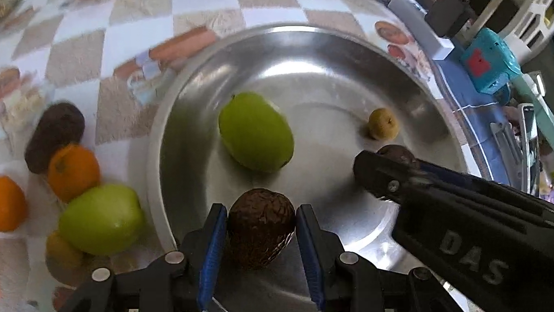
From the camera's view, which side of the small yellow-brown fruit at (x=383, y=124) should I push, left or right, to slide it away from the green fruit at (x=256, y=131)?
left

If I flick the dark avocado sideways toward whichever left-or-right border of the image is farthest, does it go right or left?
right

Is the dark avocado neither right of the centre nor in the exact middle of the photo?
yes

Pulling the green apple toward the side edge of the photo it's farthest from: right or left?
right

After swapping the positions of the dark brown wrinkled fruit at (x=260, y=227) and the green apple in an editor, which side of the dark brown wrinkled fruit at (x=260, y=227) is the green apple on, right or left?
right

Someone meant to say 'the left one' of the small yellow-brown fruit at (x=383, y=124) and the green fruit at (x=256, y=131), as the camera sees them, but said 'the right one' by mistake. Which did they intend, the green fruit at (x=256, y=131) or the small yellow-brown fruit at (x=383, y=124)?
the green fruit

